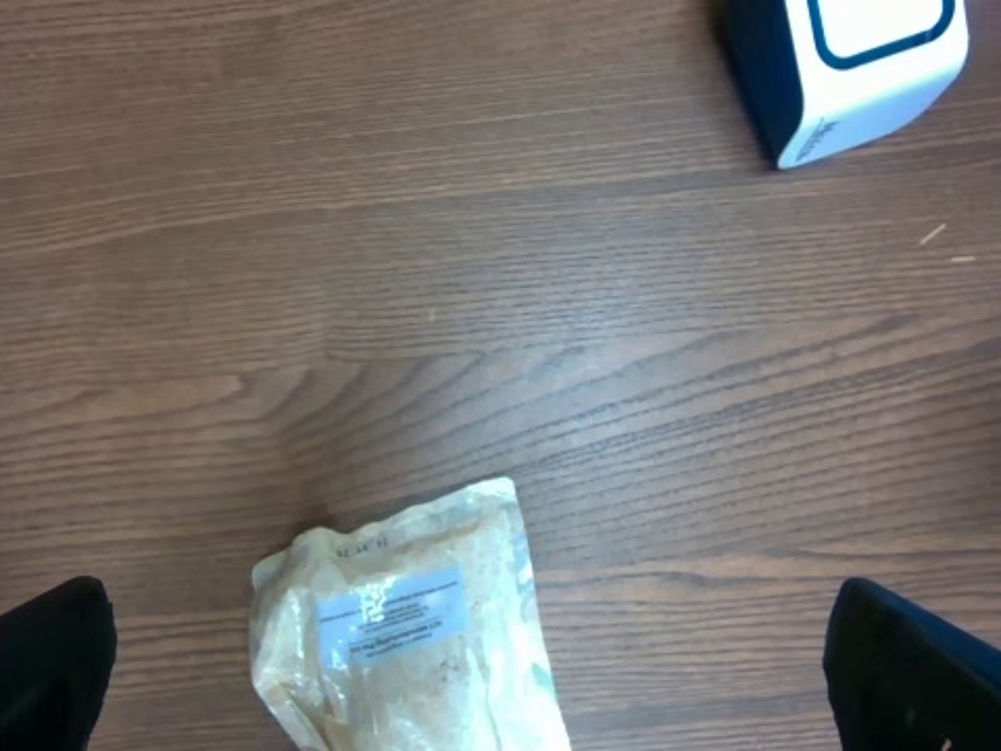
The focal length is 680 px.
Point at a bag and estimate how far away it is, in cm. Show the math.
Pixel: (399, 643)
Endpoints: (254, 672), (538, 613)
Size in the image = √((538 − 254)² + (672 − 613)²) = 290 px
True size ≈ 14.0 cm
Depth = focal length × true size / size in the image = 680 × 14.0 / 290 = 32.8 cm
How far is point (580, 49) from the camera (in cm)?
39.1
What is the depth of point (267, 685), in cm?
31.8
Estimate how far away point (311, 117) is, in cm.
38.5
